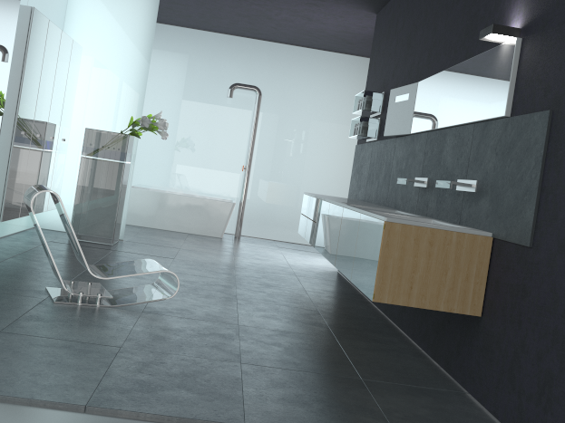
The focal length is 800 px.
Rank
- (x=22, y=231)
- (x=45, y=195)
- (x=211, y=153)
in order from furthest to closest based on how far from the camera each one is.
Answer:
(x=211, y=153), (x=22, y=231), (x=45, y=195)

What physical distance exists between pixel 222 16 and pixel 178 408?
1040 cm

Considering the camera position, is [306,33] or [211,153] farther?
[211,153]

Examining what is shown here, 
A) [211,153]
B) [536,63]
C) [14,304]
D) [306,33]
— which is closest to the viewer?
[536,63]

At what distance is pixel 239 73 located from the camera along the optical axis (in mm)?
15300

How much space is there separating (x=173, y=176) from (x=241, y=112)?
69.8 inches

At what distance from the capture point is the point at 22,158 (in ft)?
28.3

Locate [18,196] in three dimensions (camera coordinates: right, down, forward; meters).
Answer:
(-2.85, -0.17, 8.73)

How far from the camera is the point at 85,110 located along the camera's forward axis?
11381 mm

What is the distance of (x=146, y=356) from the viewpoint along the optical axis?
5104 millimetres

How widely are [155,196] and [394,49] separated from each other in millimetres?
5925

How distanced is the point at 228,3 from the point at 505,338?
8.80m

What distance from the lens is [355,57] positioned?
15.4 m

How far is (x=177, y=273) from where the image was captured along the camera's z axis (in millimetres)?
9046

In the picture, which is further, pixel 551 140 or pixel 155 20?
pixel 155 20

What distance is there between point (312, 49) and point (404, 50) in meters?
6.35

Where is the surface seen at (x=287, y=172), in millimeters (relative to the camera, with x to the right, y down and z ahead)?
(106, -754, 15465)

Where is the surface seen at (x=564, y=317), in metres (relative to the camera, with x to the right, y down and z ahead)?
(1.43, 0.54, 4.09)

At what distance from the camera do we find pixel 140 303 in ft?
21.6

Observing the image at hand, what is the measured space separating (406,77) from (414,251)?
13.2 ft

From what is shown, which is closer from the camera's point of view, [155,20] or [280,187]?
[155,20]

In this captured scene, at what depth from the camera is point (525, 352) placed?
14.8ft

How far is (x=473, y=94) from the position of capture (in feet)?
19.9
